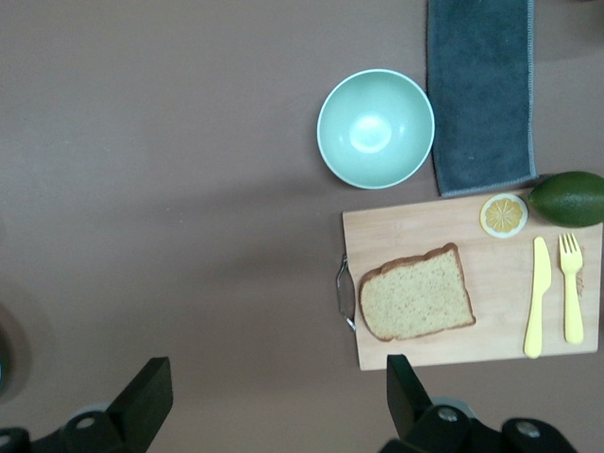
<question>Would telling the robot to swing its gripper rightward in the camera frame send it away from it or toward it, with respect to the slice @ (411, 297)?</question>
<answer>Toward it</answer>
<question>Taking the slice @ (411, 297) as zero, is the gripper's sideways error toward the camera's left or right?</question>
<answer>Left</answer>
